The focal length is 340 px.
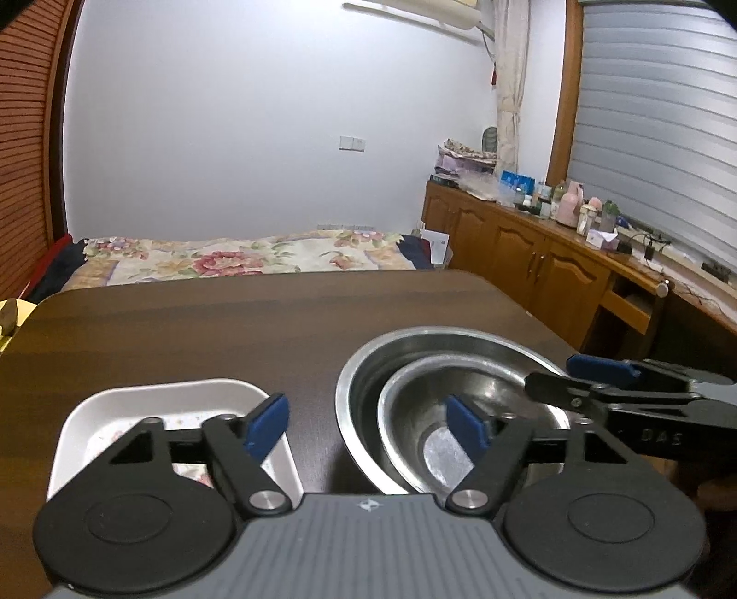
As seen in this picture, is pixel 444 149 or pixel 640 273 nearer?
pixel 640 273

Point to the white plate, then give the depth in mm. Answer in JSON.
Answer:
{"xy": [175, 390], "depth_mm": 200}

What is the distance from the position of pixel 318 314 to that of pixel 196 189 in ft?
6.386

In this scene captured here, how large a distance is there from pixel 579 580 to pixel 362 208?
239.9 cm

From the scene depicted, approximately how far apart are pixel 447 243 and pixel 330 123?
3.556ft

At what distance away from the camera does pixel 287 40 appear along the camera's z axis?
1.516m

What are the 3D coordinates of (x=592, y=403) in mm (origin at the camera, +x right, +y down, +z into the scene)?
(114, 42, 147)

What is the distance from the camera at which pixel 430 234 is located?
2215 mm

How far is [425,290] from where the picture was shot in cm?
47.3

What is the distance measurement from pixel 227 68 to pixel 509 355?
7.206 feet

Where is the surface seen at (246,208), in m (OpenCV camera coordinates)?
(-0.798, -0.718, 2.004)

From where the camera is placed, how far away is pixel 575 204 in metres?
1.437

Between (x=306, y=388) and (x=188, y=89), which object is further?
(x=188, y=89)

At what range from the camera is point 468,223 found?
76.71 inches

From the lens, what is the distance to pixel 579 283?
4.055 ft

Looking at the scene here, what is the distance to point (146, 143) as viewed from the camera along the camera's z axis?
154.0cm

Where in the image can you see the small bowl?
(415, 383)

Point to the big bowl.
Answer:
[364,369]

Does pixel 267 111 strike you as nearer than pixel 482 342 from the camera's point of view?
No

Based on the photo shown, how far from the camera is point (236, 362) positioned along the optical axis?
287mm
